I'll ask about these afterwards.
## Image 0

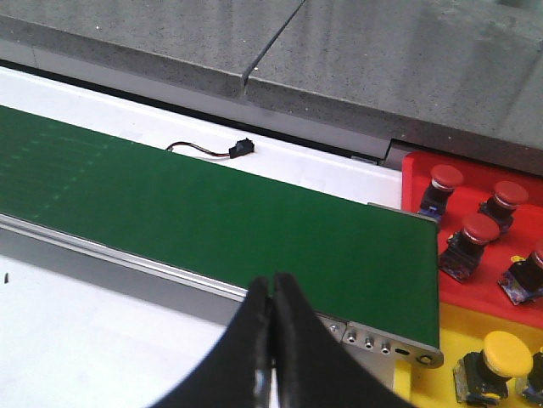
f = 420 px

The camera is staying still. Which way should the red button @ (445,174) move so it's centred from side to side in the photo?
left
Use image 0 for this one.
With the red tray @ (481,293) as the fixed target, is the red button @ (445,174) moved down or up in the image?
down
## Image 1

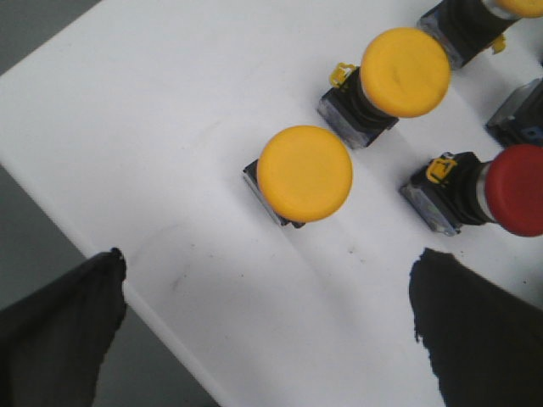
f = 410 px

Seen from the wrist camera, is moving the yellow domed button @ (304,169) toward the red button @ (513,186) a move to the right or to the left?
right
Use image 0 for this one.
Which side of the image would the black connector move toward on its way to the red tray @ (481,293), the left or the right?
right
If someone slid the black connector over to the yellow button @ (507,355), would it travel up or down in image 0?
down
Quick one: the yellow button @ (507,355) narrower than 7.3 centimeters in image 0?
Yes
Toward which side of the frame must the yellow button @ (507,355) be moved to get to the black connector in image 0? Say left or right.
left
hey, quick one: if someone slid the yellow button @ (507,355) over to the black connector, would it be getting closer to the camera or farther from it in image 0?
farther
